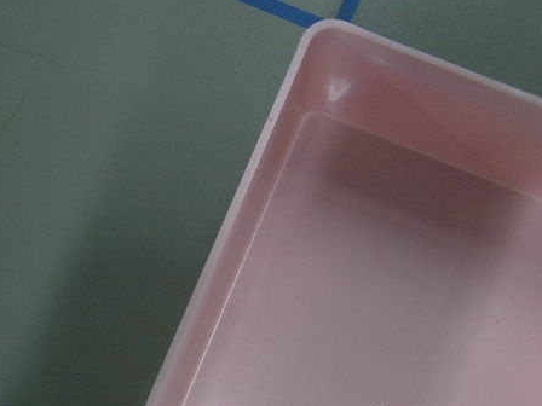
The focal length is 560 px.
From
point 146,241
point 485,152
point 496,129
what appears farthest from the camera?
point 146,241

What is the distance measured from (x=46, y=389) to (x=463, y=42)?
338 mm

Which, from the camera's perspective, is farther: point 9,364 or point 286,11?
point 286,11

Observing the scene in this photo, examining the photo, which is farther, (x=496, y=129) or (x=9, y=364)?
(x=9, y=364)

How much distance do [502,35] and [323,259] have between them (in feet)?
0.597

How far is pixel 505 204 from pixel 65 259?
0.893ft

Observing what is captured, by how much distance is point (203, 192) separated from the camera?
1.144 ft

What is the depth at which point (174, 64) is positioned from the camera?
359mm

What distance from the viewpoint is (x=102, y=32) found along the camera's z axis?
361 mm

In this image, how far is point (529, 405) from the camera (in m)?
0.334

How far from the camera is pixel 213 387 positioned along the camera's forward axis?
1.090ft

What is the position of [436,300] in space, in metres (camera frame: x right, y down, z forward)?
(0.099, 0.059, 0.341)

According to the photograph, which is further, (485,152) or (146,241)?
(146,241)

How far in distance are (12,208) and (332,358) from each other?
0.220 metres

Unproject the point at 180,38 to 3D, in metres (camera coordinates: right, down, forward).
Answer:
(-0.058, -0.107, 0.362)

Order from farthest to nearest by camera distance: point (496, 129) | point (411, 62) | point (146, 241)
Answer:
point (146, 241) > point (496, 129) > point (411, 62)

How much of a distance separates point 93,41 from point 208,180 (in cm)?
11.9

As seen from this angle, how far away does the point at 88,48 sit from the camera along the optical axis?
1.181ft

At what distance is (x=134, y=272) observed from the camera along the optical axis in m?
0.342

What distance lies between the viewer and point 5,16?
0.362 meters

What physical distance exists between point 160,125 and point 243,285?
11.5 centimetres

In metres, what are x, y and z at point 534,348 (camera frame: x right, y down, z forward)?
(0.155, 0.086, 0.339)

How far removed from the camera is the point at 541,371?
33.7 centimetres
